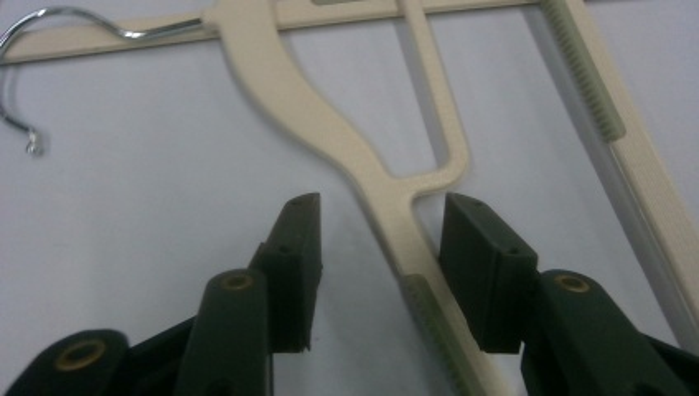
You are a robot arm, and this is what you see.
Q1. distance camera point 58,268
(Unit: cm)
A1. About 9.5 centimetres.

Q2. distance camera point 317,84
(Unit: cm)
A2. About 11.5 centimetres.

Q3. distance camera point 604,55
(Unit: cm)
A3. About 11.3 centimetres.

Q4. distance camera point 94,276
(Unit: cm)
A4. About 9.4 centimetres.

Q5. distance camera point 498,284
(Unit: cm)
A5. About 7.0 centimetres.

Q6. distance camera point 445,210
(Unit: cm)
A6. About 9.3 centimetres.

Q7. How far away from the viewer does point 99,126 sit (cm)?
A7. About 11.2 centimetres.

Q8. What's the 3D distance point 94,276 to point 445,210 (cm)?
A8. About 9.4 centimetres.

